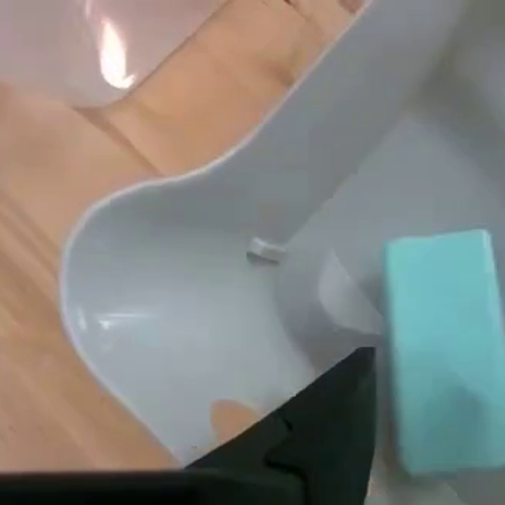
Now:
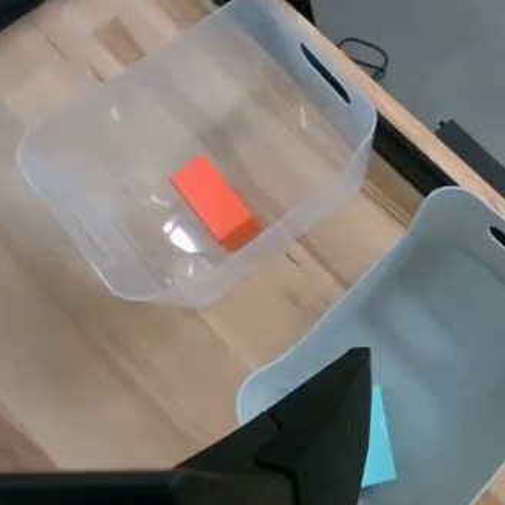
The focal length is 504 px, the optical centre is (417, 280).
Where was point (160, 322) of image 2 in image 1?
[42, 141]
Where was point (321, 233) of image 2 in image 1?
out of view
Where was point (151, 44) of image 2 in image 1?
out of view
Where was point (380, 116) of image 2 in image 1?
out of view
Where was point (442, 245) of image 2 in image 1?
out of view
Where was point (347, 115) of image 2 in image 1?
out of view
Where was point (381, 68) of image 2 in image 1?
out of view
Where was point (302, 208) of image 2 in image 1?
out of view
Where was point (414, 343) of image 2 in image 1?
out of view
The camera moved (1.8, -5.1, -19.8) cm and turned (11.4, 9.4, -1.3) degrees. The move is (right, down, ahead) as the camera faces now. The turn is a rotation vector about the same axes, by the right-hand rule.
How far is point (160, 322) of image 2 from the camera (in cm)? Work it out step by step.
Same point in image 1: (42, 141)
Lens distortion: too large to triangulate
Depth by eye ≈ 36.7 cm
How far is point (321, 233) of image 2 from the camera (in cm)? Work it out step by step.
Same point in image 1: out of view, so can't triangulate
Depth by eye ≈ 39.2 cm
